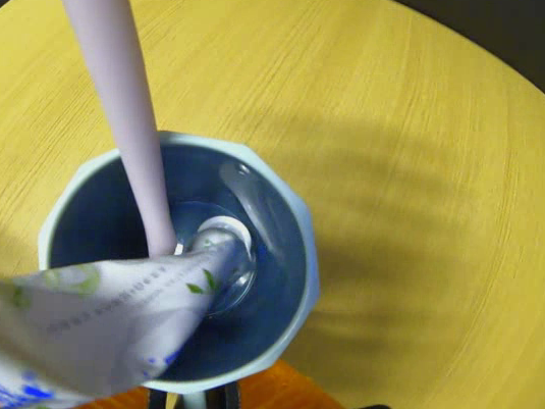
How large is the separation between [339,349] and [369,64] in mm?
240

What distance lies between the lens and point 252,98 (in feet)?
0.727

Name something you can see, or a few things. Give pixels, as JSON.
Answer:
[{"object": "cup", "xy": [277, 277]}, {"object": "toothpaste", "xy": [50, 331]}, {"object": "toothbrush", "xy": [116, 66]}]

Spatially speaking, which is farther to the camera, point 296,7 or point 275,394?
point 296,7

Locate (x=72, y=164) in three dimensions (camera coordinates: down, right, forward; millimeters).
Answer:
(-32, -138, 195)

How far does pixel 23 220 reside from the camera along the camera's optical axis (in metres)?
0.180

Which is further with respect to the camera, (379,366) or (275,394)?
(379,366)

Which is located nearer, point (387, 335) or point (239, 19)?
point (387, 335)

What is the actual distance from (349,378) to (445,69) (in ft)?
0.981

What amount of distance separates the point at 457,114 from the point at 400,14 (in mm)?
141

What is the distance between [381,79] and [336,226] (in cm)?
14.4

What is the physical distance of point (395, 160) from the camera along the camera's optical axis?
0.220 meters

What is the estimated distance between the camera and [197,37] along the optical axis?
0.233 metres

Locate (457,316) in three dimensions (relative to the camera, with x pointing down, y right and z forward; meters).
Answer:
(0.089, 0.141, 0.197)

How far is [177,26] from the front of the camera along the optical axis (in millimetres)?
234

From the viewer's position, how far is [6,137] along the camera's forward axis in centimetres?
19.2

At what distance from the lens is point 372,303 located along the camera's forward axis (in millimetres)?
194

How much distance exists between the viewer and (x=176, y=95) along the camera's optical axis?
0.712ft
